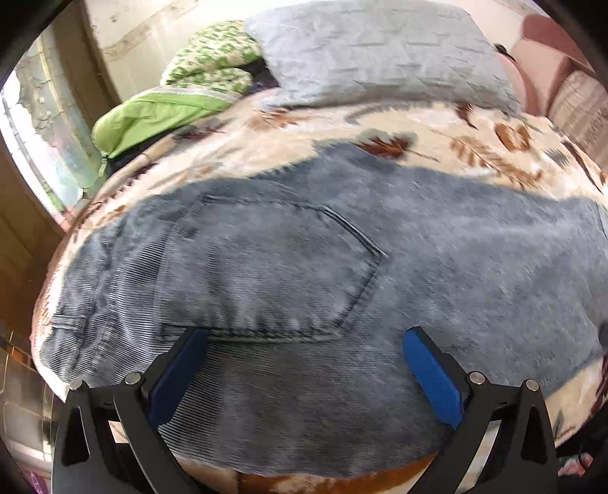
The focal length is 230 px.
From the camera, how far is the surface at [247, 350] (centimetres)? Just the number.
10.7
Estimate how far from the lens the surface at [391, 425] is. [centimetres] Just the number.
8.1
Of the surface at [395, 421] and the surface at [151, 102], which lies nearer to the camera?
surface at [395, 421]
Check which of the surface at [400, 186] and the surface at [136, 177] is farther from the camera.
surface at [136, 177]
